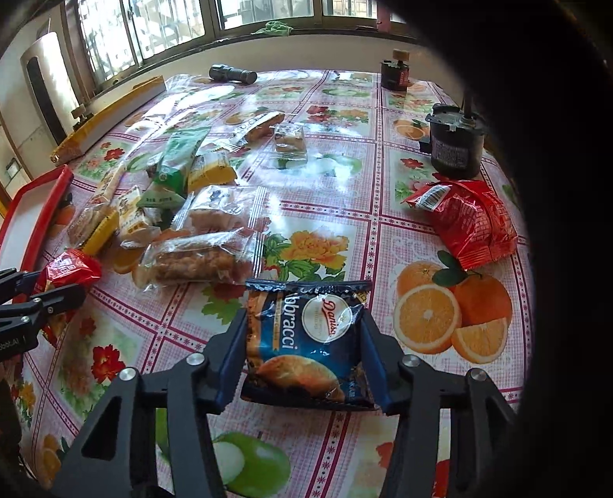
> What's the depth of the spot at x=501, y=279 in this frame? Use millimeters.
132 millimeters
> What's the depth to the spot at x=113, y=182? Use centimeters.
22.9 centimeters
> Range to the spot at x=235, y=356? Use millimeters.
83 millimeters
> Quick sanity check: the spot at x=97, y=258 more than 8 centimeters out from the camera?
Yes
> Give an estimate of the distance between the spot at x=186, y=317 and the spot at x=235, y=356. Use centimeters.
7.5 centimeters
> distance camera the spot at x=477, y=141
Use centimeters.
16.6 centimeters
